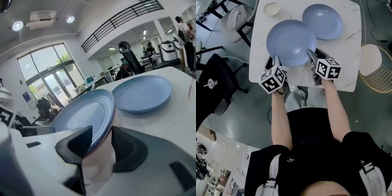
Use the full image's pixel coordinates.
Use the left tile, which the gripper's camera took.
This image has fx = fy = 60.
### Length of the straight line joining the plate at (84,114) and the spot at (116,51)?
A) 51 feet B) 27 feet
B

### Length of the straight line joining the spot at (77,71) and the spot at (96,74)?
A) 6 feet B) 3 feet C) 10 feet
A

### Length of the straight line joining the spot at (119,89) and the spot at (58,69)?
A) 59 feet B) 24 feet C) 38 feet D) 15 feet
D

